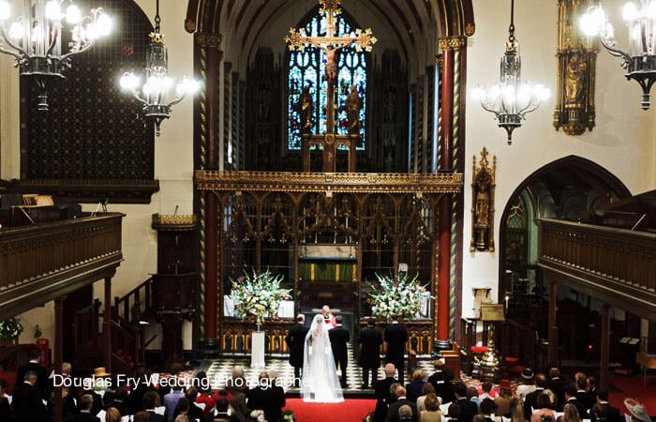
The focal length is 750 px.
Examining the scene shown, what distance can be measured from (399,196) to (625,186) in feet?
18.4

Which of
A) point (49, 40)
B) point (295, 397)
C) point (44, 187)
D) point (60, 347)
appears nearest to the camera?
point (49, 40)

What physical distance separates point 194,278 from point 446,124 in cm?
726

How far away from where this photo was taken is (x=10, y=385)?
47.5 feet

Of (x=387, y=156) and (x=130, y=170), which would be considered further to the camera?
(x=387, y=156)

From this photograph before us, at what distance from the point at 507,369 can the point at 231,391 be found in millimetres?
8356

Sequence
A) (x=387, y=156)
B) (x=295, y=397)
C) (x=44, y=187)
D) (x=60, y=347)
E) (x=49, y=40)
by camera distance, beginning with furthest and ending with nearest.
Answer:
(x=387, y=156)
(x=44, y=187)
(x=295, y=397)
(x=60, y=347)
(x=49, y=40)

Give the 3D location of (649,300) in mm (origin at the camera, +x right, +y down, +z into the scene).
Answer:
(4630, 1287, 10852)

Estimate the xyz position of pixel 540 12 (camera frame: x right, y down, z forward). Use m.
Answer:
(5.22, -4.88, 18.56)

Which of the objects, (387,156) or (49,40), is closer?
(49,40)

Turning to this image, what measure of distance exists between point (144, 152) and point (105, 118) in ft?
4.34

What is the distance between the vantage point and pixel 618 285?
1203 cm

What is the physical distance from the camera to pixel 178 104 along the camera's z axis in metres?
18.6

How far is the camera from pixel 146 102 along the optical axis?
14.8m

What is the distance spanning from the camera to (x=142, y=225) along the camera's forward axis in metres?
18.5

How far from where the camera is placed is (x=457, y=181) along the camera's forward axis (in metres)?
18.4

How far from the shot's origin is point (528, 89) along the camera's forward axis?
1495cm

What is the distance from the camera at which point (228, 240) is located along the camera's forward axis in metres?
19.8

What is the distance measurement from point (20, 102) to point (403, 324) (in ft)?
35.3

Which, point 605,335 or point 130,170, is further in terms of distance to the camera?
point 130,170

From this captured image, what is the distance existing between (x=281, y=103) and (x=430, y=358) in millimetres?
15328

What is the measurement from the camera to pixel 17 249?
418 inches

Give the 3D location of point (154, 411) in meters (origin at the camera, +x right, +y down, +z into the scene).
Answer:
(-2.24, 2.58, 9.74)
